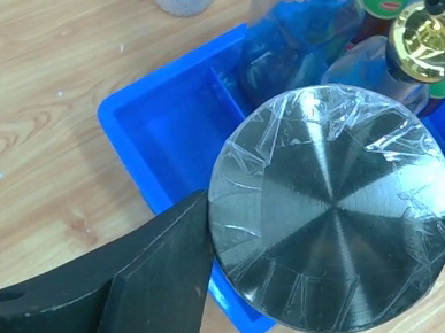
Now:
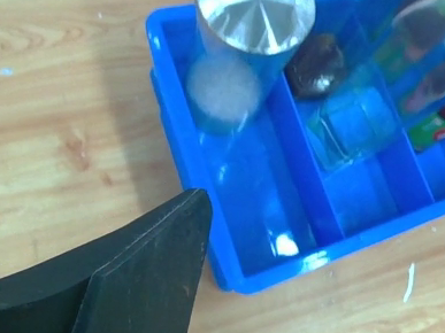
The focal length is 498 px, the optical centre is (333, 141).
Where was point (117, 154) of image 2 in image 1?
[118, 220]
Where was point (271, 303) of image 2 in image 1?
hidden
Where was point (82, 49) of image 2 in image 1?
[55, 133]
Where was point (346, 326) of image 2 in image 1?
hidden
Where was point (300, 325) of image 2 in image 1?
hidden
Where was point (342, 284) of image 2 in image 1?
hidden
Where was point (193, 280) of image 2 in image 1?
on the gripper
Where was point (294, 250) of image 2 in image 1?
hidden
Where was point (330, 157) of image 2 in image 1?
hidden
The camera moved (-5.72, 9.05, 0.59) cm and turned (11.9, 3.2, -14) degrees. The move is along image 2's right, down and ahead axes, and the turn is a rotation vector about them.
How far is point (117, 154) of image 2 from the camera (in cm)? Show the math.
Same point in image 1: (118, 220)
Lens distortion: small
Corrected for the turn = (118, 220) rotated by (-11.9, -3.2, 14) degrees = (47, 270)
Parallax in y = 270 - 154 = 116 px
Pixels from centre = 270 - 141 = 129 px
Depth = (focal length * move down - pixels from centre * move ahead) / parallax = (498 * 9.05 - 129 * 0.59) / 116 = (4506.9 - 76.11) / 116 = 4430.79 / 116 = 38.2 cm
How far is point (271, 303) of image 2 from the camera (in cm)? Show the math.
Same point in image 1: hidden, so can't triangulate
Depth ≈ 38.6 cm
